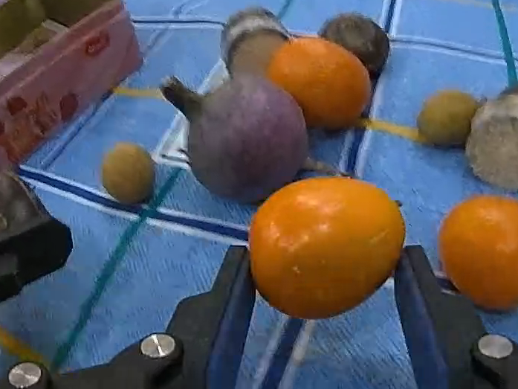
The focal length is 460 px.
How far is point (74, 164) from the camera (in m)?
0.21
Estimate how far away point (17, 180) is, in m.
0.13
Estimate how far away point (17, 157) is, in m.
0.21
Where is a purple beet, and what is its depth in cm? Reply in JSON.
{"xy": [248, 137], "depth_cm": 16.0}
